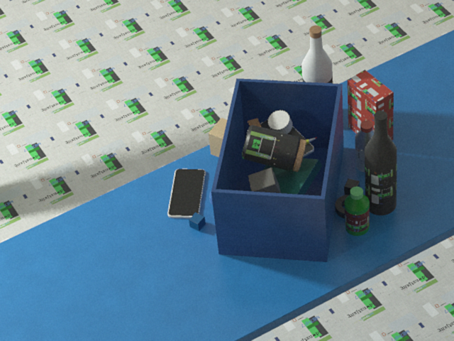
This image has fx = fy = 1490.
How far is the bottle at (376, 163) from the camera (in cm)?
349.2
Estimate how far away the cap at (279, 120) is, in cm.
357.6
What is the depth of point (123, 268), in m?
3.54
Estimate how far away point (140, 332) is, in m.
3.40
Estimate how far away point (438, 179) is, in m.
3.66
